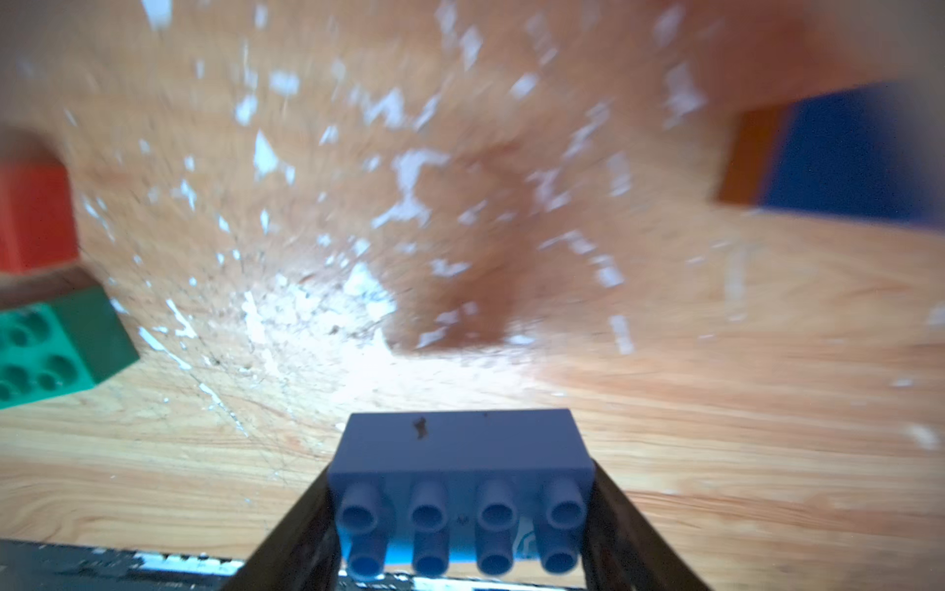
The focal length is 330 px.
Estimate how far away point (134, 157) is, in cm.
11.6
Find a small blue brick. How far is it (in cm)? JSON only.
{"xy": [454, 487], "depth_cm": 7.7}
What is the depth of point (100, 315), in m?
0.12
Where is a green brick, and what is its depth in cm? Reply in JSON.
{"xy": [86, 351], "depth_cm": 11.8}
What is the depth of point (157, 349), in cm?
13.6
